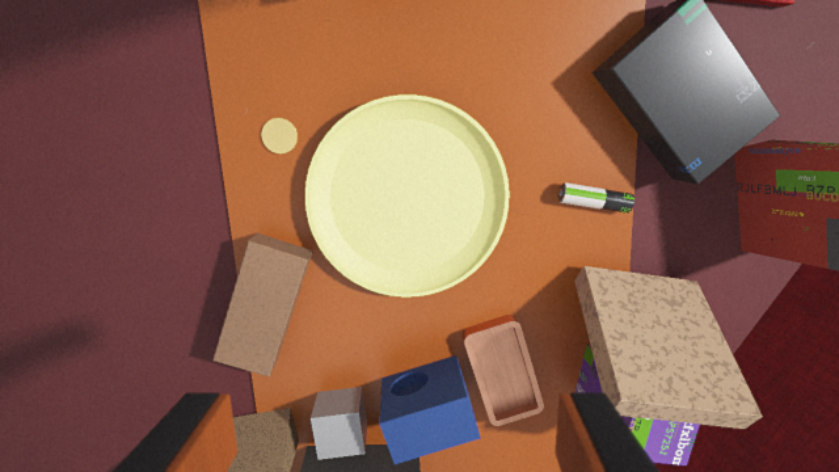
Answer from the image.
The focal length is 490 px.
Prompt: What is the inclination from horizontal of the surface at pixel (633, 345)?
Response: 59°

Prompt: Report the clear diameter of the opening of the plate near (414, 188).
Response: 5 in

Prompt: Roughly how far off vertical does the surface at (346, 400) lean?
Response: 0°

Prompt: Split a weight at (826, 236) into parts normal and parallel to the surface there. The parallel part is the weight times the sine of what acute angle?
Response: 75°

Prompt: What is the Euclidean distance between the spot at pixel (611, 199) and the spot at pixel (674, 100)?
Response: 3 in

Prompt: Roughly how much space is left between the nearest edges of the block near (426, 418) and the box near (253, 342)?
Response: 3 in

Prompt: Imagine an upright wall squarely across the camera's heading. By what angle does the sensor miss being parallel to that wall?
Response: 76°

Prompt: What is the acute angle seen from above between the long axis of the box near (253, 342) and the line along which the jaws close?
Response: 69°

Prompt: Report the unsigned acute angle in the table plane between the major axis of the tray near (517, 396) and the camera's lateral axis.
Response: 72°

